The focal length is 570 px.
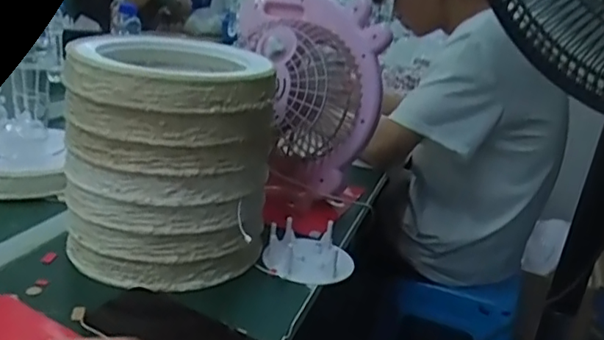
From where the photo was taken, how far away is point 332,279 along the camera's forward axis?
0.625 m

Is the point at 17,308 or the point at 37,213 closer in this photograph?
the point at 17,308

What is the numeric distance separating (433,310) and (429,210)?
8.21 inches

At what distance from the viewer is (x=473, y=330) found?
118.1 centimetres

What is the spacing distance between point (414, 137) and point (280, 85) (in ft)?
1.211

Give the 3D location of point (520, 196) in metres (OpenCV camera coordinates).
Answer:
(0.418, 0.050, 1.086)

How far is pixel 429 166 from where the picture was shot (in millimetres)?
1096

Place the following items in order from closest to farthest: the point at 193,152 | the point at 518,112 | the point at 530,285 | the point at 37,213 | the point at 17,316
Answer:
the point at 17,316 < the point at 193,152 < the point at 37,213 < the point at 518,112 < the point at 530,285

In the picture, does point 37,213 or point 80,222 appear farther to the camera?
point 37,213

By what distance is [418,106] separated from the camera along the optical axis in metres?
0.999

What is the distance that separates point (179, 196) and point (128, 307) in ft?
0.416

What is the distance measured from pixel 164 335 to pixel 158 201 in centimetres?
14.5

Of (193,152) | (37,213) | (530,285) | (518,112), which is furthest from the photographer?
(530,285)

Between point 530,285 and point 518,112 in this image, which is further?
point 530,285

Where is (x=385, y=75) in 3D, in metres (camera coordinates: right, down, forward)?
(0.303, -0.343, 2.063)

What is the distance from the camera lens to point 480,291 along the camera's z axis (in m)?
1.174

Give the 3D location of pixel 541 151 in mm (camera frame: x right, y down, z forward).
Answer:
(444, -33, 1056)

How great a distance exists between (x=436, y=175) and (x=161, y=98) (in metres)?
0.719

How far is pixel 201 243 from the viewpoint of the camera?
1.864 ft

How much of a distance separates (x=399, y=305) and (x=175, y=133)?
793 mm

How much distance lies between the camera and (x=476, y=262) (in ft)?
3.744

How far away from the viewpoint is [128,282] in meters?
0.564

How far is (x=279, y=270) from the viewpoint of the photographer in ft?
2.053
